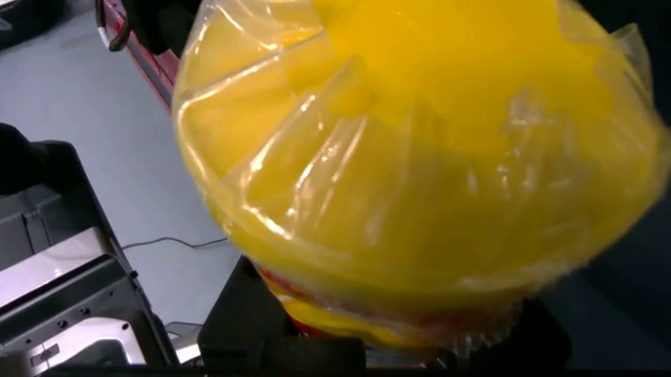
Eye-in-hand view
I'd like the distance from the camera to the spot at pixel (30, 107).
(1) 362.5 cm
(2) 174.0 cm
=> 2
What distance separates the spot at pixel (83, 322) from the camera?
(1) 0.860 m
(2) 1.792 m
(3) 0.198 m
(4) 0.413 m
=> 4
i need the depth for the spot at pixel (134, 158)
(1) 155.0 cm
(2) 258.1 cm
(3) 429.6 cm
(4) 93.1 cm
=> 1
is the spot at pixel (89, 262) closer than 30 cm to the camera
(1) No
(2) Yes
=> 1
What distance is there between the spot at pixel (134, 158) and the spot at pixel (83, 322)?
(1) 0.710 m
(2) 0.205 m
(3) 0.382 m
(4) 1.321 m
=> 4
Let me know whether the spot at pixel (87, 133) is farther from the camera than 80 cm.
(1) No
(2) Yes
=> 2
